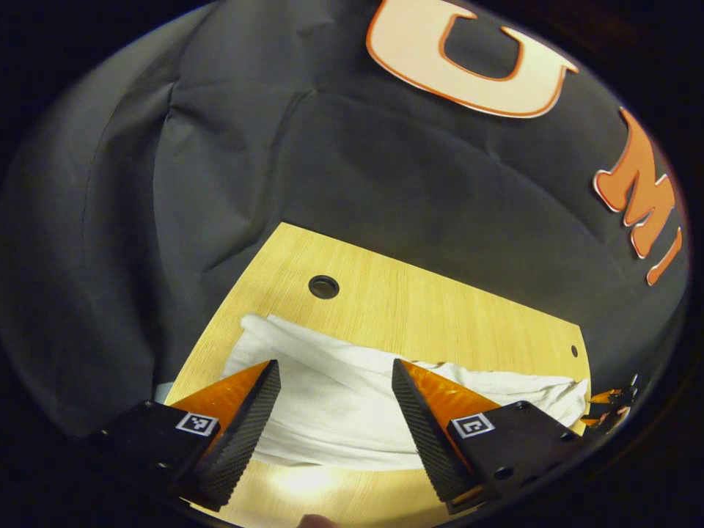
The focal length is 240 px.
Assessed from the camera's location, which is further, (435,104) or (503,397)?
(503,397)

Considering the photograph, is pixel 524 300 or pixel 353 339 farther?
pixel 524 300

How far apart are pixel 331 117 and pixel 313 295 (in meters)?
0.344

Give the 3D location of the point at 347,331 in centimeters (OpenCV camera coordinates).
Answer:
(-0.7, 12.6, 37.4)

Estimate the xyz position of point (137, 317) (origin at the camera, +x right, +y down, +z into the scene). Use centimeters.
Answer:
(-54.7, 15.7, 39.8)

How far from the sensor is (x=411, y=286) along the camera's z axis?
0.499m

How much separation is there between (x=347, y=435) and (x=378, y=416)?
2.16 inches

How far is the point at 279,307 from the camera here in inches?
14.46

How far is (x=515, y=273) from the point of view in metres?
0.458

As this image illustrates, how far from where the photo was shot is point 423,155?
322 millimetres

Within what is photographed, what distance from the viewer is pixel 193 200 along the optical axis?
13.32 inches

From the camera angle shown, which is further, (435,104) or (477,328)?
(477,328)

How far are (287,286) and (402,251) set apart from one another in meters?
0.268

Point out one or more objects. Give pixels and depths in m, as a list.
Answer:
- pale wooden table (440,308): 0.475 m

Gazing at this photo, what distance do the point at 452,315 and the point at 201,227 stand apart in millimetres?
554

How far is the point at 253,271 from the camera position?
40.5 centimetres

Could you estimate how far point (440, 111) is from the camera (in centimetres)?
23.7

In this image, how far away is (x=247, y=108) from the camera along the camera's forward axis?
0.840 feet
